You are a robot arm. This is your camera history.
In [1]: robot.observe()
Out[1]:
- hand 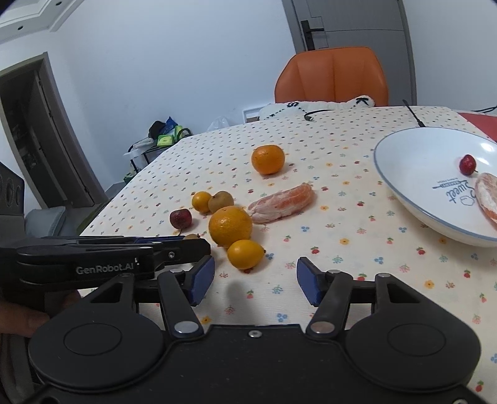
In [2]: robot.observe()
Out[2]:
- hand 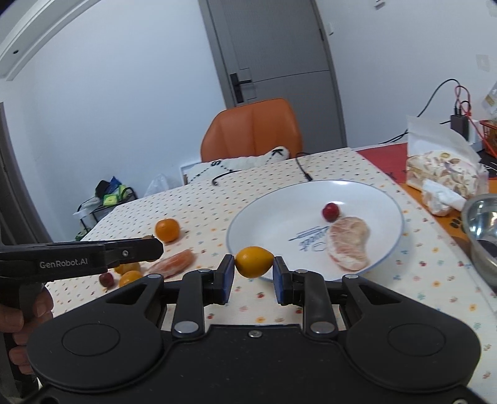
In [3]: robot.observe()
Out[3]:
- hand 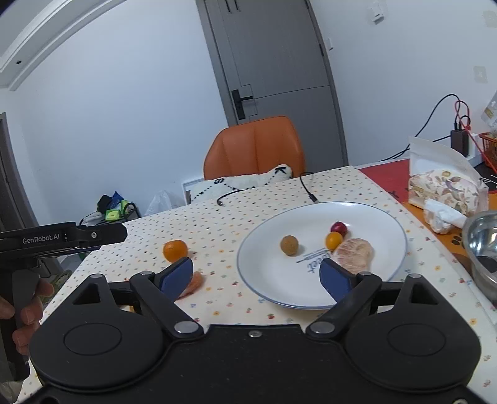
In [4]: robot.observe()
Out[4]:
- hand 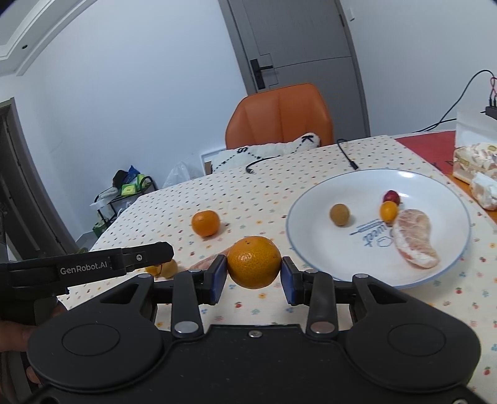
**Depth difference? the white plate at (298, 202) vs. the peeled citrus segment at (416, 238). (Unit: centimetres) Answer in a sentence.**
The white plate at (298, 202) is 9.7 centimetres farther back.

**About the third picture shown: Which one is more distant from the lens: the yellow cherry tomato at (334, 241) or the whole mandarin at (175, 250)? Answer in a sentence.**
The more distant is the whole mandarin.

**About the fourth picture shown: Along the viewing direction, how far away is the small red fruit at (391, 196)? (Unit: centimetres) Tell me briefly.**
25.1 centimetres, roughly.

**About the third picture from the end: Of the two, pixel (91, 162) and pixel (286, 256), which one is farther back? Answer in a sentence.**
Pixel (91, 162) is deeper.

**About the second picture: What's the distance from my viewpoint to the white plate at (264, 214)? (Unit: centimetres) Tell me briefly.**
32.8 centimetres, roughly.

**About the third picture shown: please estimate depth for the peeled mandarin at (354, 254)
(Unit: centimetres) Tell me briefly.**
Somewhere near 24.9 centimetres.

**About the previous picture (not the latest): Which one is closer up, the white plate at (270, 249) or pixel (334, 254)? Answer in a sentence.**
Pixel (334, 254) is in front.

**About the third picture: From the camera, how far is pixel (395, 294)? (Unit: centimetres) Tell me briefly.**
7.5 centimetres, roughly.

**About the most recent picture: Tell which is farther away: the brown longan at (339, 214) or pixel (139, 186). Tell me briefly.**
Pixel (139, 186).

